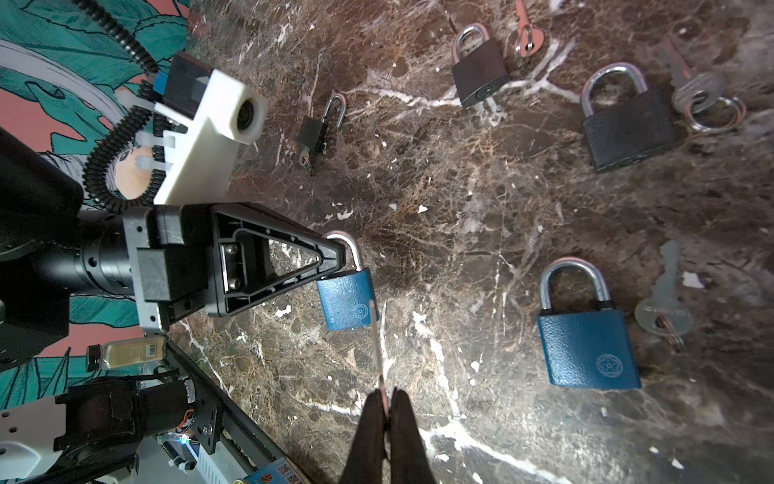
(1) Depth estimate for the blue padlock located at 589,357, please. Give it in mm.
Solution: About 134mm.
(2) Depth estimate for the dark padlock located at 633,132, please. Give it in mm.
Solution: About 131mm.
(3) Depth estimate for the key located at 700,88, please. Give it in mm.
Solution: About 127mm.
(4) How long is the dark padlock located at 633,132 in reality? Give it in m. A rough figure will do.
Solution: 0.05m or so.
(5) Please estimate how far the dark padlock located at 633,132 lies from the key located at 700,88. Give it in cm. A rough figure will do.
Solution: Around 3cm, point to point.
